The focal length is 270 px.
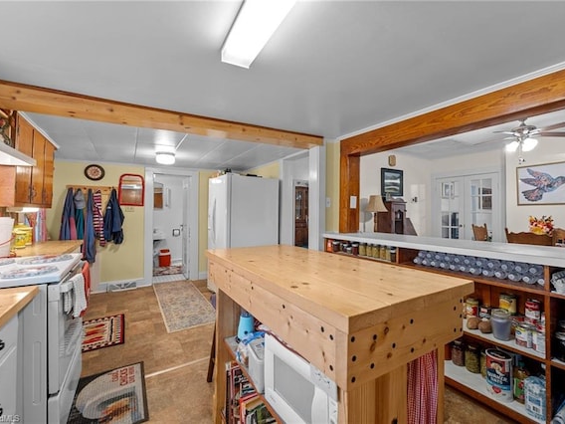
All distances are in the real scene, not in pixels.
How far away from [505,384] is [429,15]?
7.34 ft

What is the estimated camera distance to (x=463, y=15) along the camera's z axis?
1147 mm

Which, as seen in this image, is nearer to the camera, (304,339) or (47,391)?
(304,339)

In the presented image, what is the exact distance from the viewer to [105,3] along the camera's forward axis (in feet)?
3.81

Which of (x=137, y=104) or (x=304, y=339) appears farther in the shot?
(x=137, y=104)

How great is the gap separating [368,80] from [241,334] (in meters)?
1.78

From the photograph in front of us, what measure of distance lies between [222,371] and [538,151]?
16.9ft

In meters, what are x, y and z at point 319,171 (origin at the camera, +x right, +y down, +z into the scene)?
(0.45, -0.48, 3.20)

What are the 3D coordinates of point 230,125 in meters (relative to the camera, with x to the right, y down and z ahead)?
(-0.51, -0.85, 2.72)

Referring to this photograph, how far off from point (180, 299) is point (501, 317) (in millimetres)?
3900

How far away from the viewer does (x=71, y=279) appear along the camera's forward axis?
1.79 m

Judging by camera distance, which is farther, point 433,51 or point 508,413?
point 508,413

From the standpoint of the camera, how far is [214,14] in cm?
120

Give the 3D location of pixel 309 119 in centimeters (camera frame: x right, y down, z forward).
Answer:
(27, -88, 261)

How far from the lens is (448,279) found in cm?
96

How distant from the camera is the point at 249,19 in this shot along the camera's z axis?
1.18 meters

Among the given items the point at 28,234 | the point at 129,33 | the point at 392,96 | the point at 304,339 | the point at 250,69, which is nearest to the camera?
the point at 304,339

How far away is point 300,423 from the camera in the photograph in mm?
941

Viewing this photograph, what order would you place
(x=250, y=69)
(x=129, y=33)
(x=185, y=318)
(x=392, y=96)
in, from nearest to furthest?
1. (x=129, y=33)
2. (x=250, y=69)
3. (x=392, y=96)
4. (x=185, y=318)

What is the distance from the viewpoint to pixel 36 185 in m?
2.82

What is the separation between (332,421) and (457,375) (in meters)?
1.86

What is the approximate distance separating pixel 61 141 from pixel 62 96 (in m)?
1.69

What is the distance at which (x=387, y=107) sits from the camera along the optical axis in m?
2.26
